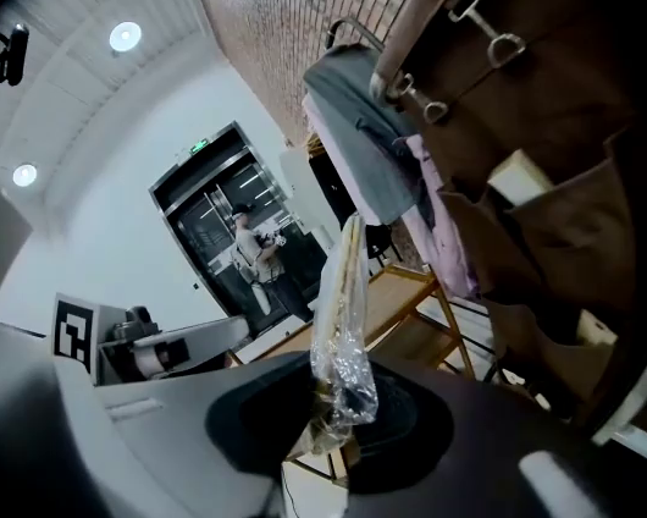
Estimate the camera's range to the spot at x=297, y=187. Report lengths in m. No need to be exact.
About 1.98 metres.

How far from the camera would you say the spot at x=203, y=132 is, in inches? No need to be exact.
Somewhere near 98 inches.

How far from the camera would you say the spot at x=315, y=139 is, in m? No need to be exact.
Maybe 0.89 metres.

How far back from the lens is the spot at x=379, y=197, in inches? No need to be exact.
It's roughly 18 inches from the lens.

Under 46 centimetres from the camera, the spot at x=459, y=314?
Nope.

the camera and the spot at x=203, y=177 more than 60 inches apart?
Yep.

